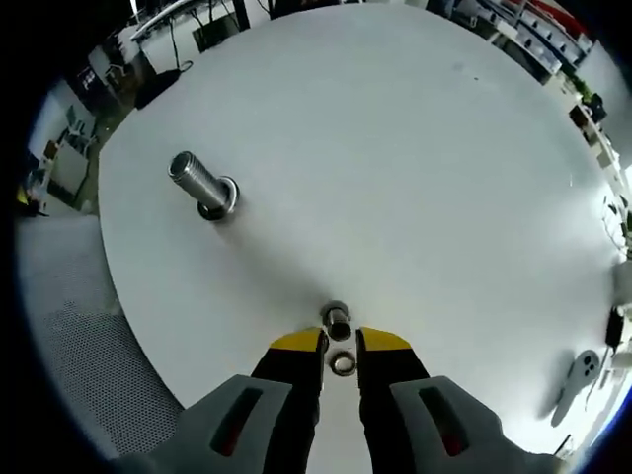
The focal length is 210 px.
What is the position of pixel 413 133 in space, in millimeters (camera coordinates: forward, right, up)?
(172, 79, 100)

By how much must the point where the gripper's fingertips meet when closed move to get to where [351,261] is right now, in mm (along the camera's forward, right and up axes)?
(15, 3, 39)

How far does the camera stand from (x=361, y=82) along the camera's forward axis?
7.57 inches

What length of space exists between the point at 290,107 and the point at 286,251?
0.15 meters

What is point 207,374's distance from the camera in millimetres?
119

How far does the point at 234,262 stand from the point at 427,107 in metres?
0.25

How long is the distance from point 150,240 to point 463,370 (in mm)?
303

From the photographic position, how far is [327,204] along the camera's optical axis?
0.15m

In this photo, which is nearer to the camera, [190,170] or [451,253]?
[190,170]

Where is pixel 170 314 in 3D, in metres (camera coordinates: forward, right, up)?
(0.130, -0.136, -0.065)

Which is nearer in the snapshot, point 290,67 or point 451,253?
point 451,253

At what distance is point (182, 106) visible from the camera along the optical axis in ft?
0.64

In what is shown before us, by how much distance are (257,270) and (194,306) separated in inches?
2.54

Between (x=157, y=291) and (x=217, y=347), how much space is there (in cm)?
7.8

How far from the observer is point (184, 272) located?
0.457 feet

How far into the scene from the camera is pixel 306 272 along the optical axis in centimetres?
14.1

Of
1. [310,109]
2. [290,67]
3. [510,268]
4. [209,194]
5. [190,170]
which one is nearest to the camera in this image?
[190,170]

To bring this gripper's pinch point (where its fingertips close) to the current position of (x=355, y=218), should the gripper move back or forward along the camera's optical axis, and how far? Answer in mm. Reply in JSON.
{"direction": "forward", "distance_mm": 22}

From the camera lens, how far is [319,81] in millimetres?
192

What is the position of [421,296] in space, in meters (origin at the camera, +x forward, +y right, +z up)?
(0.136, 0.065, -0.042)

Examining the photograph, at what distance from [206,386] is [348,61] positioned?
15.37 inches

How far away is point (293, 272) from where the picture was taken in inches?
5.53

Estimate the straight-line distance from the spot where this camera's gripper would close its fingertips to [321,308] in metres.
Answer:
0.02

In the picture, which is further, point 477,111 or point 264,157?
point 477,111

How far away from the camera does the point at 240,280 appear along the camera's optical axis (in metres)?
0.14

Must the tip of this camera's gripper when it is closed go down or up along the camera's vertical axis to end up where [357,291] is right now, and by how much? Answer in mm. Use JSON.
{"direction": "up", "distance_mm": 19}

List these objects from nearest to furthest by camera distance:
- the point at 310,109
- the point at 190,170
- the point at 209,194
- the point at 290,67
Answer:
the point at 190,170, the point at 209,194, the point at 310,109, the point at 290,67
